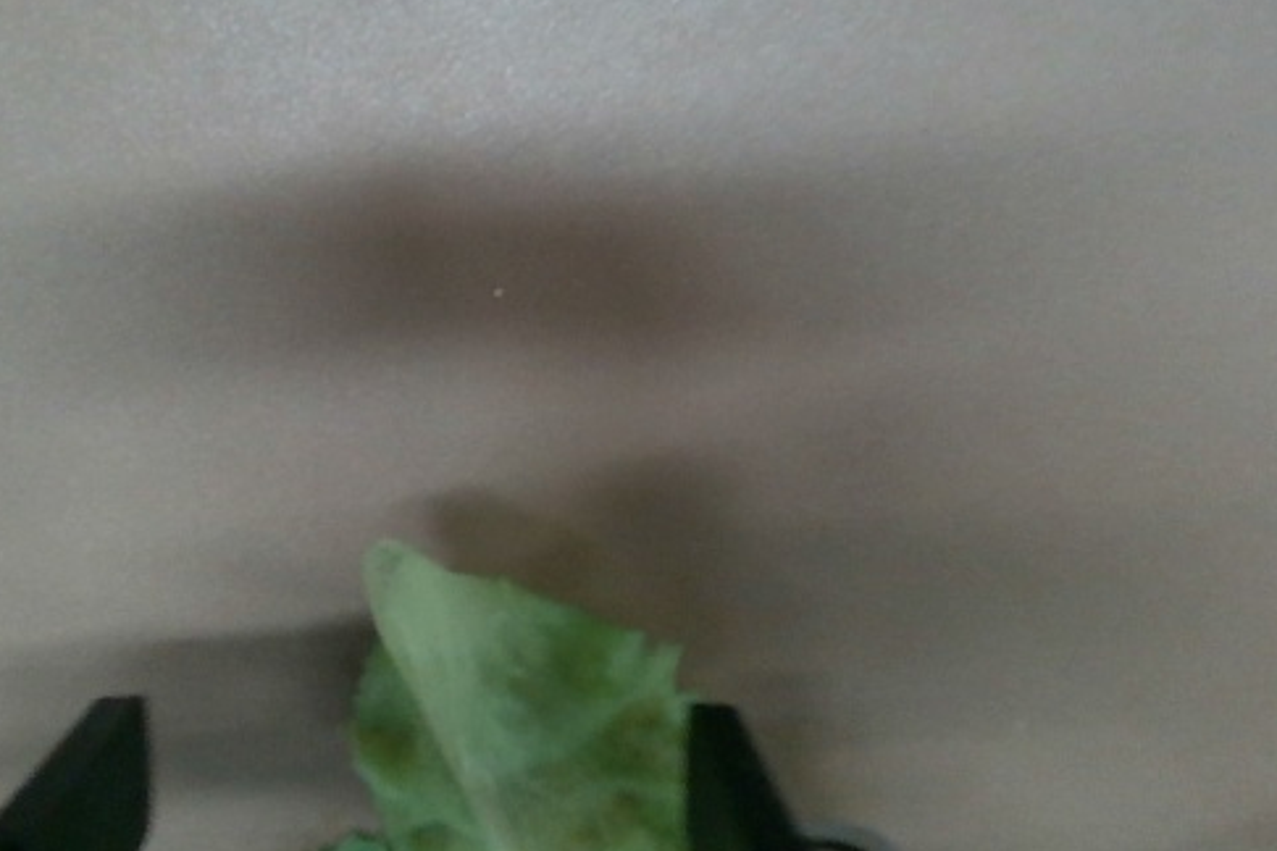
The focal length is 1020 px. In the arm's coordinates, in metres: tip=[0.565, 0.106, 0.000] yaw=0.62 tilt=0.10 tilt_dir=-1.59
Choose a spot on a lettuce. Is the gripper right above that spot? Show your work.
Lettuce: at (518, 736)
Going straight down, the gripper lands at: (425, 736)
Error right in the picture: about 0.015 m
Error up in the picture: about 0.011 m
Picture right, in the arm's axes = (cos(yaw), sin(yaw)) = (cos(0.62), sin(0.62)) = (0.814, 0.581)
Picture up, in the arm's axes = (-sin(yaw), cos(yaw)) = (-0.581, 0.814)
Move = error right * picture right + error up * picture up = 0.015 * (0.814, 0.581) + 0.011 * (-0.581, 0.814) = (0.006, 0.018) m
Goal = tip + move = (0.565, 0.106) + (0.006, 0.018) = (0.571, 0.124) m
Distance to move = sqrt(0.006^2 + 0.018^2) = 0.019 m
Lined up (within 0.02 m)? 0.019 < 0.02, so yes
